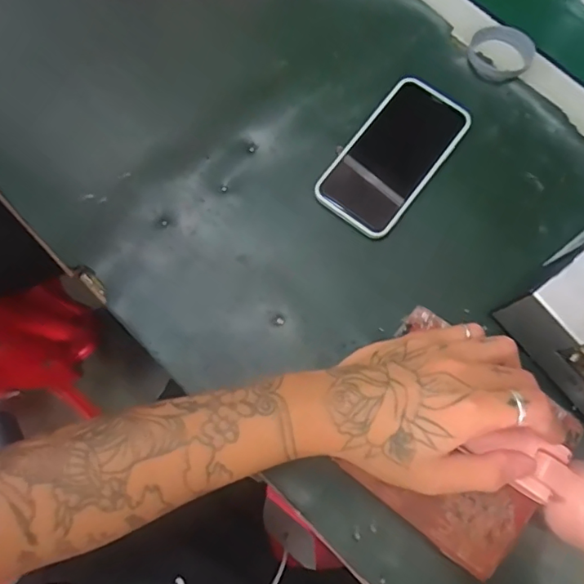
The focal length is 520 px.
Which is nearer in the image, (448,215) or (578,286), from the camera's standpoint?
(578,286)

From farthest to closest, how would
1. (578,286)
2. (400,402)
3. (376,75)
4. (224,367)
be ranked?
(376,75) → (224,367) → (578,286) → (400,402)

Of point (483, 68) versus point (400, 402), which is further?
point (483, 68)

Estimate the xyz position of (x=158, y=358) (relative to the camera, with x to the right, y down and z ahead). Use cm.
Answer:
(-10.7, 5.4, 41.7)

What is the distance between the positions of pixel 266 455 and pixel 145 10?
1.458 ft

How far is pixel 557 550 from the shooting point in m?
0.393

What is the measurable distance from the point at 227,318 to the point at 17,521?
200 mm

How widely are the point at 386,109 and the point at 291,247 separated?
153 millimetres

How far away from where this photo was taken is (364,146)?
1.496 ft

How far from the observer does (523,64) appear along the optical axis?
0.471 metres

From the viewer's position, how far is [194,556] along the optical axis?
528 mm

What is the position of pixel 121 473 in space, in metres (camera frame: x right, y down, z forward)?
(-0.105, 0.112, 0.322)

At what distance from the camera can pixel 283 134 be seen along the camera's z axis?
465 millimetres

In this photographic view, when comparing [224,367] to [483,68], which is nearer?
[224,367]

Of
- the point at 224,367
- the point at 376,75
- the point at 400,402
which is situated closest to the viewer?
the point at 400,402

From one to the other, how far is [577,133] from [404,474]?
1.113 feet

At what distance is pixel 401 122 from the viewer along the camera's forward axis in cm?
46.1

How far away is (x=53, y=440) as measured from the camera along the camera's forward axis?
1.092ft

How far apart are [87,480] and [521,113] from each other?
1.496 feet

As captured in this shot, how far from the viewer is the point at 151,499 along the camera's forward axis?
0.326 metres

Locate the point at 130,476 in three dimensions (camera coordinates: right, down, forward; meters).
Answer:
(-0.100, 0.114, 0.322)

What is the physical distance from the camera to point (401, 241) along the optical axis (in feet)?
1.457

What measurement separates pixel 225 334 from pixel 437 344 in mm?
172
